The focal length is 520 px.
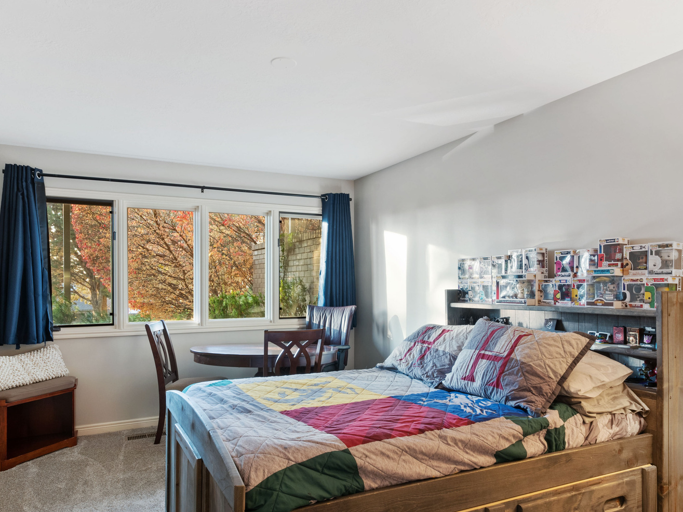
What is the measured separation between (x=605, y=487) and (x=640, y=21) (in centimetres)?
198

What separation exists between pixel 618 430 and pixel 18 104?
375cm

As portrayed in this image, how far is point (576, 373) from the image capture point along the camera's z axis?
2390mm

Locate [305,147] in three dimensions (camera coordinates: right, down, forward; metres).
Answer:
(-0.29, -0.86, 4.22)

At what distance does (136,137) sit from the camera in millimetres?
3964

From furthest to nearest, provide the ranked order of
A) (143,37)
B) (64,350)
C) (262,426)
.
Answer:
1. (64,350)
2. (143,37)
3. (262,426)

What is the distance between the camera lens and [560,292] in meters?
2.92

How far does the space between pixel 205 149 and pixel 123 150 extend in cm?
70

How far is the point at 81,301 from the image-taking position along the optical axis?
446 centimetres

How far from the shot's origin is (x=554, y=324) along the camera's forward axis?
3006 millimetres

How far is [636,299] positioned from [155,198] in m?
3.82

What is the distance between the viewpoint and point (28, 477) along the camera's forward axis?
338cm

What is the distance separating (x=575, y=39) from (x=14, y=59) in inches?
105

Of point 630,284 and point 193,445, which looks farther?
point 630,284

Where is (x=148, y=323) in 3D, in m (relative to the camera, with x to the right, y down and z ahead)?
(-1.52, 0.54, 4.11)

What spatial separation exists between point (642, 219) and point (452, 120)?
1.39 m

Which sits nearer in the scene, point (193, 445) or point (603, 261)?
point (193, 445)

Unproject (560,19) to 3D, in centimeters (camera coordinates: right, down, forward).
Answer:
(91, -97, 223)

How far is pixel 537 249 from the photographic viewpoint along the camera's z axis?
3062 mm

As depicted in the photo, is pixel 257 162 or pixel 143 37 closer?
pixel 143 37

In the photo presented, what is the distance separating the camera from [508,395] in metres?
2.38

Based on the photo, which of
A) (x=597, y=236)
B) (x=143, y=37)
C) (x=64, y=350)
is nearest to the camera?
(x=143, y=37)

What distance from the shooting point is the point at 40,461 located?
3.67m
